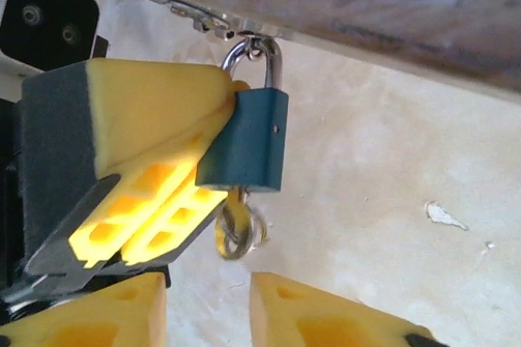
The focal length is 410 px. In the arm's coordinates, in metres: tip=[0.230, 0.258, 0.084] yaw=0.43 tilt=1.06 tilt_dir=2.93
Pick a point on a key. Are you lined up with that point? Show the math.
Key: pixel (236, 228)
Spot straight below the gripper: (390, 256)
Offset right in the image ≈ 0.000 m
Offset up in the image ≈ 0.014 m
Image right, in the arm's axes = (cos(yaw), sin(yaw)) = (cos(0.43), sin(0.43)) = (0.909, 0.417)
Image up, in the arm's axes = (-sin(yaw), cos(yaw)) = (-0.417, 0.909)
Move = offset right × image right + offset up × image up = 0.000 × (0.909, 0.417) + 0.014 × (-0.417, 0.909) = (-0.006, 0.013) m
Target = tip + move = (0.230, 0.258) + (-0.006, 0.013) = (0.224, 0.271) m
Distance to move = √((-0.006)² + 0.013²) = 0.014 m
Lined up (within 0.02 m)? 0.014 < 0.02, so yes
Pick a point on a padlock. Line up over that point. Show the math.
Padlock: pixel (249, 140)
Spot straight below the gripper: (390, 256)
Offset right in the image ≈ 0.004 m
Offset up in the image ≈ 0.035 m
Image right, in the arm's axes = (cos(yaw), sin(yaw)) = (cos(0.43), sin(0.43)) = (0.909, 0.417)
Image up, in the arm's axes = (-sin(yaw), cos(yaw)) = (-0.417, 0.909)
Move = offset right × image right + offset up × image up = 0.004 × (0.909, 0.417) + 0.035 × (-0.417, 0.909) = (-0.011, 0.033) m
Target = tip + move = (0.230, 0.258) + (-0.011, 0.033) = (0.219, 0.291) m
Distance to move = √((-0.011)² + 0.033²) = 0.035 m
Lined up to begin with (within 0.02 m)? 0.035 ≥ 0.02, so no
